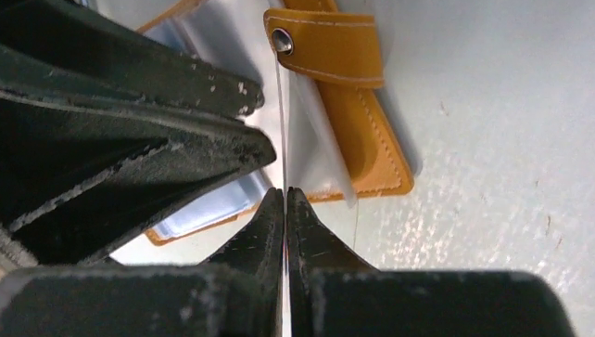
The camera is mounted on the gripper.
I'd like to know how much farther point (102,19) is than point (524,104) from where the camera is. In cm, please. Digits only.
2.4
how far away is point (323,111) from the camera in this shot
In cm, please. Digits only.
15.3
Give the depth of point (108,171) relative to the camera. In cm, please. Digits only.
12.2
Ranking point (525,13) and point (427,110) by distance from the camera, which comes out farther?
point (427,110)
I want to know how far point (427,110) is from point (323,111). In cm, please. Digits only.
3.8
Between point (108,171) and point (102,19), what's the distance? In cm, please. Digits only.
6.1
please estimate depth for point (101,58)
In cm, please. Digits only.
14.2
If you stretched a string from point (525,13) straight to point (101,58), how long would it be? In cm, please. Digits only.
13.8
